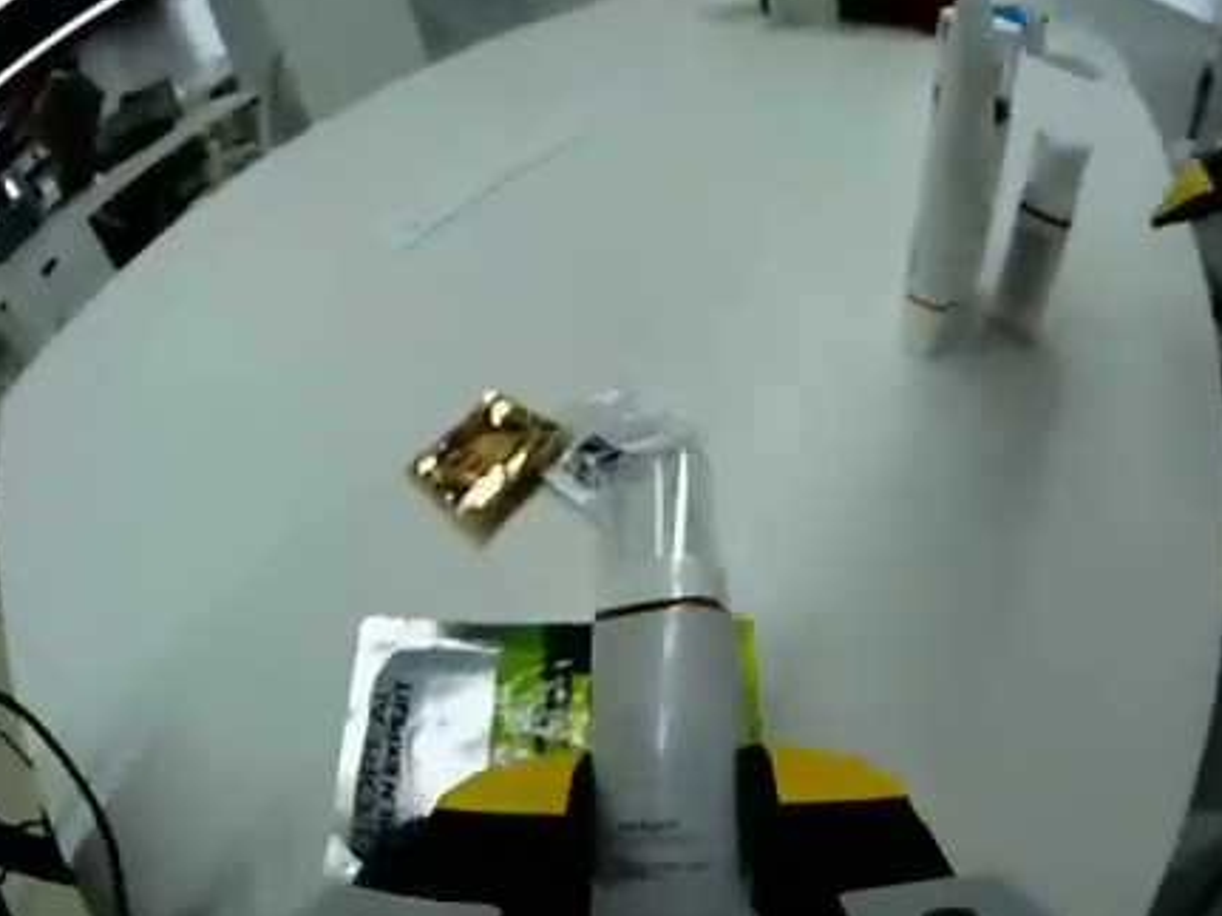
Input: After flipping this image so left swaps with right, is the white bottle at 1056,165 on the left or right?
Output: Left.
Input: Using screen coordinates where y increases downward, is the dy needed to move a cursor from the gold sachet at 483,469 to the white bottle at 1056,165 negative or positive?
Output: Negative.
Input: If the aim is to nudge the gold sachet at 483,469 so it ends up nearer the white bottle at 1056,165, should the gripper contact the gold sachet at 483,469 on its right or left side from the camera's perspective?
Output: Left.
